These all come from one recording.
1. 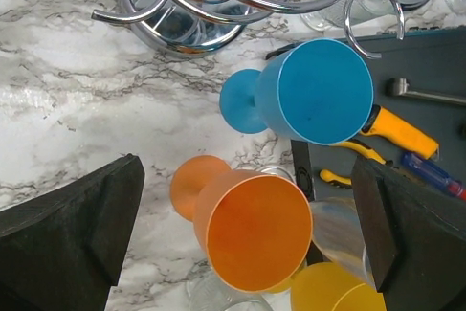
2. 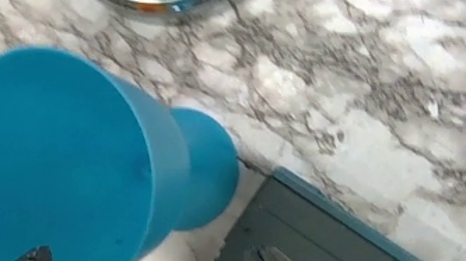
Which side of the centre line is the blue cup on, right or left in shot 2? left
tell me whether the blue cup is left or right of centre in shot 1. right
